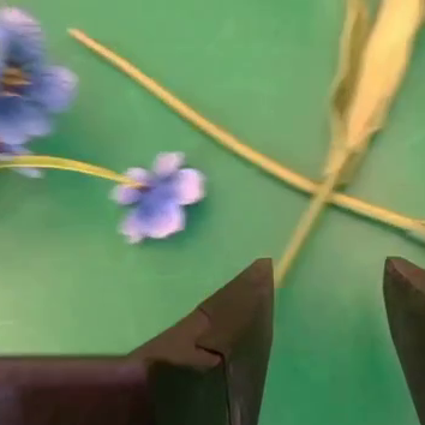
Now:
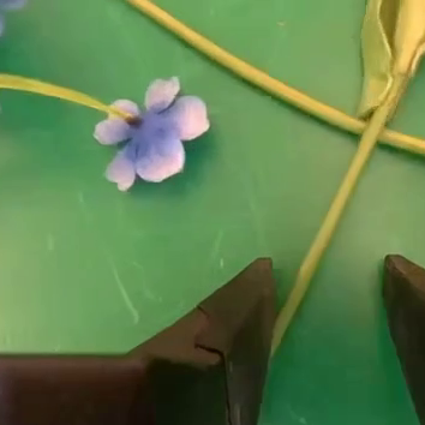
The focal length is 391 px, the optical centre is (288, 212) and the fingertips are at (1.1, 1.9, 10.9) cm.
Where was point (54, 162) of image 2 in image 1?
[80, 220]
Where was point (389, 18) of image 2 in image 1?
[342, 105]
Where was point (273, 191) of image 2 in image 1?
[252, 245]
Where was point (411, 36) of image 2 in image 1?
[356, 121]
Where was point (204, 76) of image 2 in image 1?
[201, 149]
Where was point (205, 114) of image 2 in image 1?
[201, 183]
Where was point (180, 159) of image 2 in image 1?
[181, 219]
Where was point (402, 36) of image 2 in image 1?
[349, 120]
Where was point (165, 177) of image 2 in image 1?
[167, 233]
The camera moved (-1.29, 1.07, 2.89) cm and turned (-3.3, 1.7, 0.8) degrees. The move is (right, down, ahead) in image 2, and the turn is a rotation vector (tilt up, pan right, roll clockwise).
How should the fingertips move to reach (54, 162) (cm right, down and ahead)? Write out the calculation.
Same point in image 1: (80, 220)
Lens distortion: small
Without the rotation = (80, 220) rotated by (3.3, -1.7, -0.8) degrees = (65, 200)
Shift in y = 200 - 162 = 38 px
Pixels from centre = 200 - 212 = -12 px
Depth = (focal length * move down - pixels from centre * move ahead) / shift = (391 * 1.07 - (-12) * 2.89) / 38 = (418.37 - (-34.68)) / 38 = 453.05 / 38 = 11.9 cm
Right of the camera = (x - centre x) * depth / focal length = (54 - 288) * 11.9 / 391 = -7.1 cm
Down from the camera = (y - centre y) * depth / focal length = (162 - 212) * 11.9 / 391 = -1.5 cm
Offset = (right, down, depth) - fingertips = (-7.1, -1.5, 11.9) - (1.1, 1.9, 10.9) = (-8.2, -3.4, 1.0) cm
If I closed now, would that point be between the fingertips? no
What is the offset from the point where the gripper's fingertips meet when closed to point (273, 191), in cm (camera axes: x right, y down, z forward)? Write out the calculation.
Same point in image 1: (252, 245)
Lens distortion: small
Without the rotation = (252, 245) rotated by (3.3, -1.7, -0.8) degrees = (241, 223)
Shift in x = 241 - 273 = -32 px
Pixels from centre = 241 - 288 = -47 px
Depth = (focal length * move right - pixels from centre * move ahead) / shift = (391 * (-1.29) - (-47) * 2.89) / (-32) = (-504.39 - (-135.83)) / (-32) = -368.56 / (-32) = 11.5 cm
Right of the camera = (x - centre x) * depth / focal length = (273 - 288) * 11.5 / 391 = -0.4 cm
Down from the camera = (y - centre y) * depth / focal length = (191 - 212) * 11.5 / 391 = -0.6 cm
Offset = (right, down, depth) - fingertips = (-0.4, -0.6, 11.5) - (1.1, 1.9, 10.9) = (-1.5, -2.5, 0.6) cm
If I closed now, would that point be between the fingertips? no
